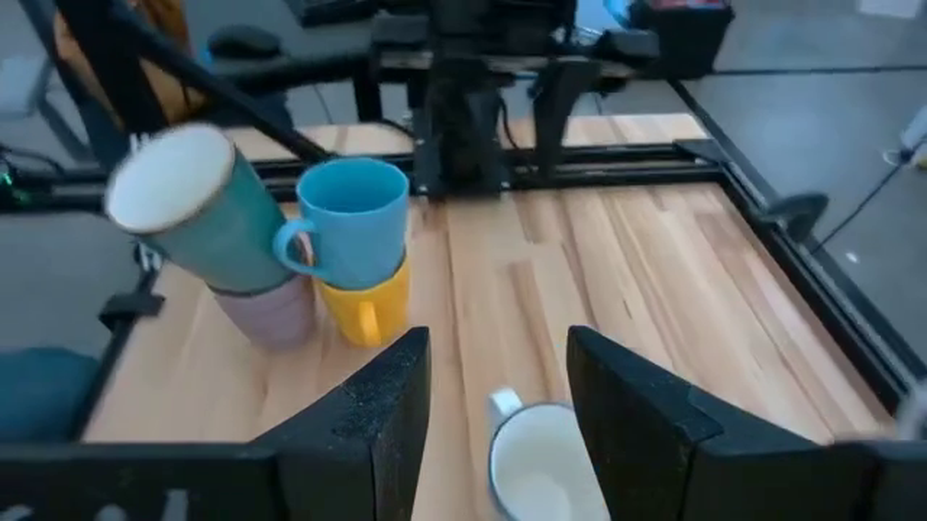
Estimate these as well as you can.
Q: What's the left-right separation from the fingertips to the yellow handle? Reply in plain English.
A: Approximately 88 mm left.
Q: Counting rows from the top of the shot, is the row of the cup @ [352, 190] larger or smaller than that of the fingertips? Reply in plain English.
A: The row number is smaller for the cup @ [352, 190].
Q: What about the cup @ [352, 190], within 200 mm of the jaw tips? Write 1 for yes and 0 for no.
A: 0
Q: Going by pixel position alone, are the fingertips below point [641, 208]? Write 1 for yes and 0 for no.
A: 1.
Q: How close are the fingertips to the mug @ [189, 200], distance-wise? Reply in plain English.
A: roughly 272 mm
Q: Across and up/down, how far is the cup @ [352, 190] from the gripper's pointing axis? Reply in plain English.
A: Go 104 mm left and 30 mm down.
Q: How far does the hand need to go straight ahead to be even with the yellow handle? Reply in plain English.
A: Roughly 263 mm ahead of the tips.
